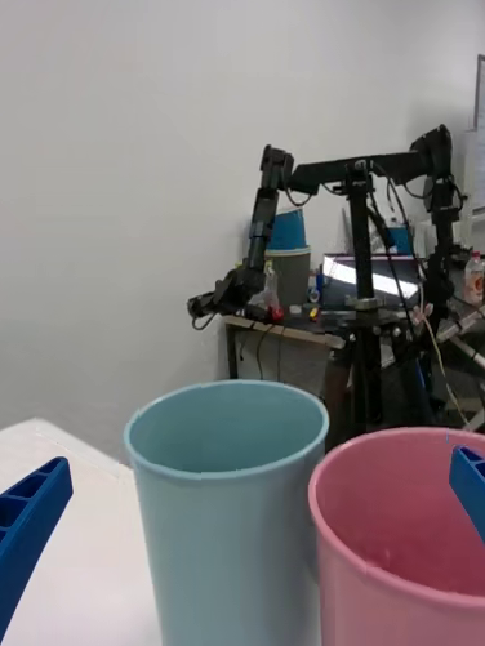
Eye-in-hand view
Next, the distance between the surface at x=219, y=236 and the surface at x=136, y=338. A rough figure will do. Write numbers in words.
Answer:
Five hundred twelve millimetres.
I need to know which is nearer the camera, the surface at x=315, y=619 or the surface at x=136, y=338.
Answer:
The surface at x=315, y=619.
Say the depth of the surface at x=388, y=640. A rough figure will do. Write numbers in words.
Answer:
Two hundred fifty millimetres.
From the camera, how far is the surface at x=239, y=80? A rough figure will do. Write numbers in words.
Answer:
One thousand eight hundred seventy-eight millimetres.
